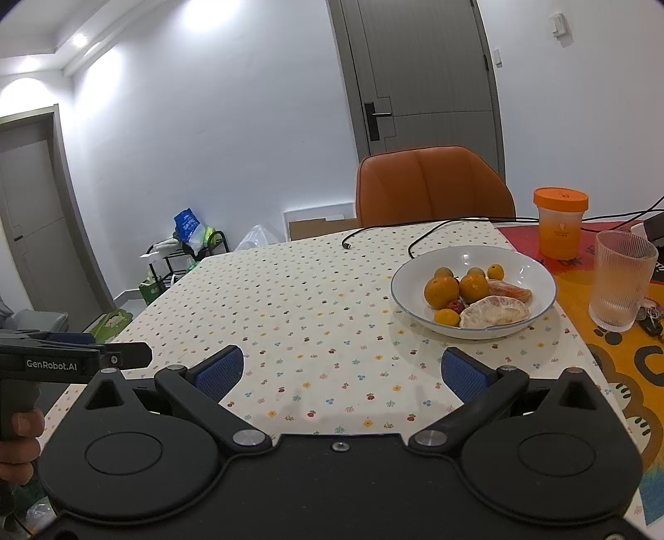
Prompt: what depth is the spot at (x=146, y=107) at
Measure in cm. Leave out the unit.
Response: 169.6

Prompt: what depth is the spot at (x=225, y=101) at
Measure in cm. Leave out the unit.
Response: 166.3

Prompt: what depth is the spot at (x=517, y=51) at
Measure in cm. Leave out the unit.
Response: 100.8

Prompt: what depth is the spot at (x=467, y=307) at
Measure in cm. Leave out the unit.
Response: 35.1

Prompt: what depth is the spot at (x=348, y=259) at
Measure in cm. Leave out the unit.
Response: 56.9

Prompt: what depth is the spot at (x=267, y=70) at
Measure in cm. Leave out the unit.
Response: 155.8

